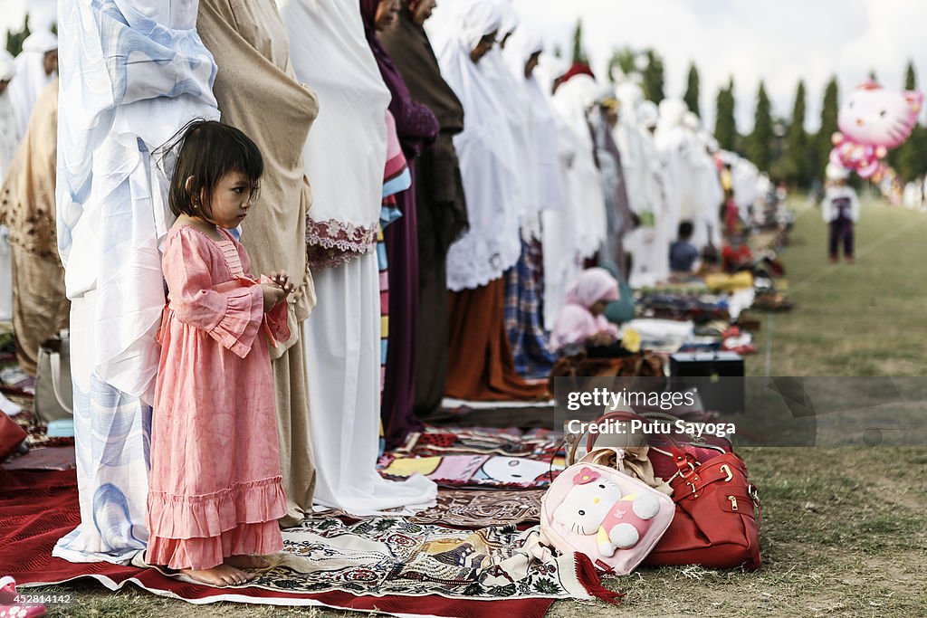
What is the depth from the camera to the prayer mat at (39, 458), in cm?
412.5
